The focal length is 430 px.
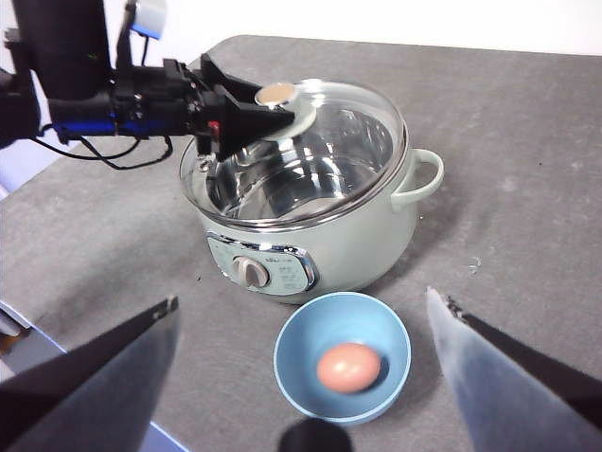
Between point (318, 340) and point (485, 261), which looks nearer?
point (318, 340)

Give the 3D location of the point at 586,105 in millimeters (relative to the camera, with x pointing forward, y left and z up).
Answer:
(595, -401, 169)

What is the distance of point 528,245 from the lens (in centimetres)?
46.3

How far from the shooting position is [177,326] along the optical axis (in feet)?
0.42

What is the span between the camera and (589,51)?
66.9cm

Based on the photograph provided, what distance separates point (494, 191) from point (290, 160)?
10.10 inches

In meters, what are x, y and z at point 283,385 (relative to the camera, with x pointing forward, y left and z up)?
(0.367, 0.015, -0.136)

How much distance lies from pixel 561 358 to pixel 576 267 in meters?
0.11

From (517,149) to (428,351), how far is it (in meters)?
0.32

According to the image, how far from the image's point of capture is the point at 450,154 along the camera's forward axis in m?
0.59

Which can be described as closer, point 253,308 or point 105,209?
point 253,308

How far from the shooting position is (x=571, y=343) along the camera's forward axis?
38.3cm

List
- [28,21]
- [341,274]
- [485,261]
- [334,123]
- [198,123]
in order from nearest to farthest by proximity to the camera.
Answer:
[28,21] → [198,123] → [341,274] → [485,261] → [334,123]

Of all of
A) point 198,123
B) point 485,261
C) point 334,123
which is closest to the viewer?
point 198,123

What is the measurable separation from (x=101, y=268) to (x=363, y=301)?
378 millimetres

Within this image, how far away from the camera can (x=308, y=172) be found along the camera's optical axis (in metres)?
0.54

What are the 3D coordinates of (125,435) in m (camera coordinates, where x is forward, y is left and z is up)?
(0.099, 0.040, -0.048)

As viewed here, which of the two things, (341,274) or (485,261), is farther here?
(485,261)

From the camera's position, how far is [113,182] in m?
0.73

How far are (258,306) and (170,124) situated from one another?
22.3cm

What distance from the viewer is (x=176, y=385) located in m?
0.44

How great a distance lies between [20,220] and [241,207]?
444 millimetres

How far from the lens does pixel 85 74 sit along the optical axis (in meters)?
0.34
